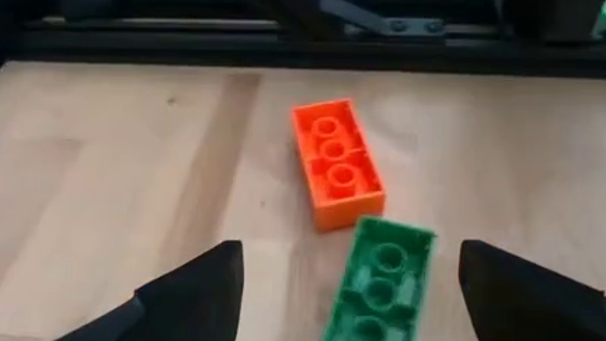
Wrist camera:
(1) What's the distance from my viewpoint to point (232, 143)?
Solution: 0.249 m
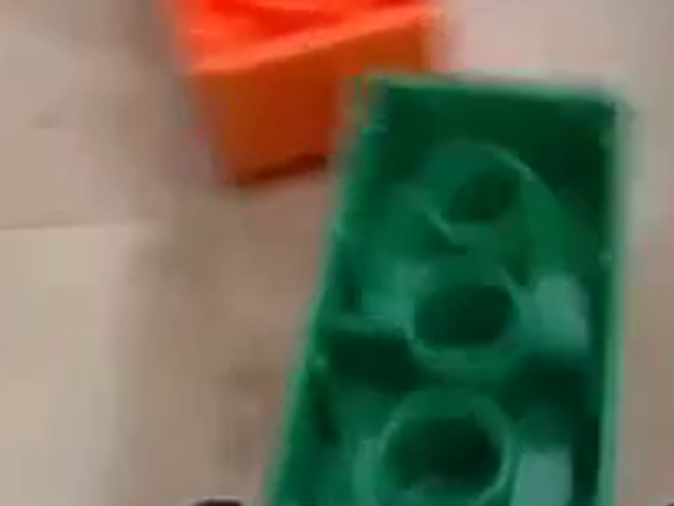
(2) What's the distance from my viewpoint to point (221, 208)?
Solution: 0.145 m
